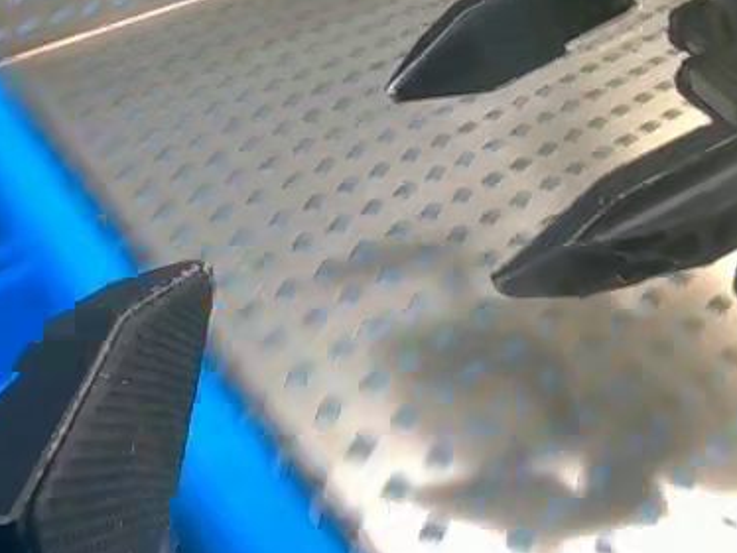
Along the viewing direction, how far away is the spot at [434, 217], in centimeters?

~27.6 centimeters

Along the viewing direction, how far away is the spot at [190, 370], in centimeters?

~9.8 centimeters

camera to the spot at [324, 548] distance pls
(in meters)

~0.134 meters

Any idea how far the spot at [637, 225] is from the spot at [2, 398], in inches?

~4.5 inches

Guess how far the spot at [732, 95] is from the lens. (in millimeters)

~171 millimeters

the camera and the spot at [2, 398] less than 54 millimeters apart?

no

